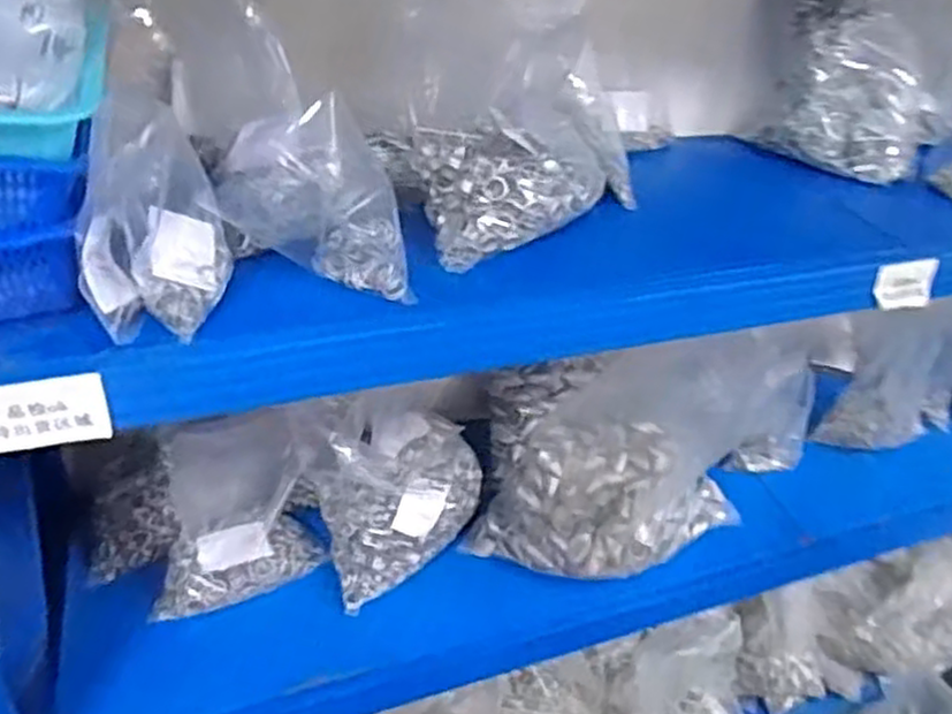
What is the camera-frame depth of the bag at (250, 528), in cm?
95.2
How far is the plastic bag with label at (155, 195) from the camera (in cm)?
61.3
